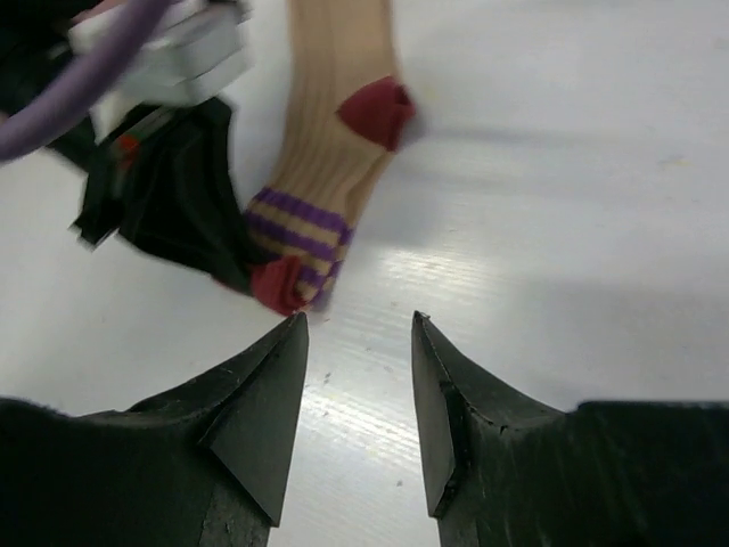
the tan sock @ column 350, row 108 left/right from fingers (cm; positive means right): -1
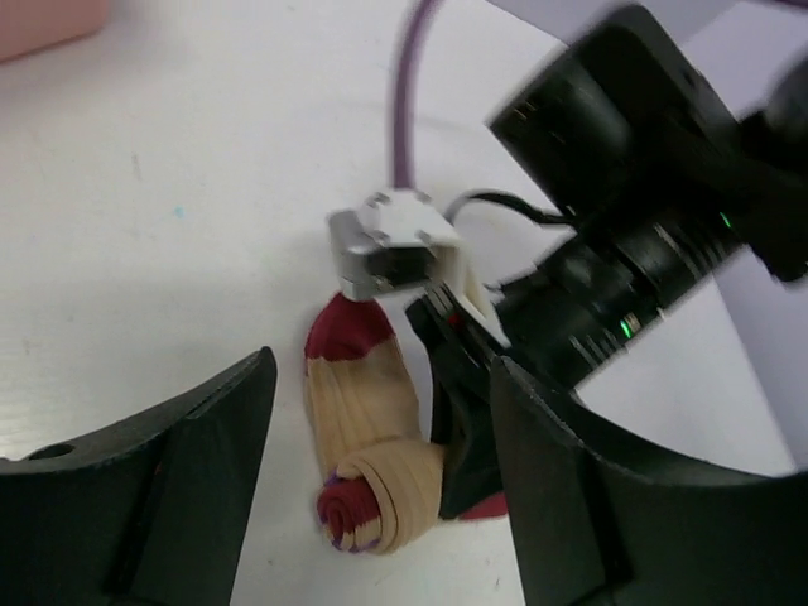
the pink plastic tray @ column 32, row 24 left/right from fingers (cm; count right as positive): -17
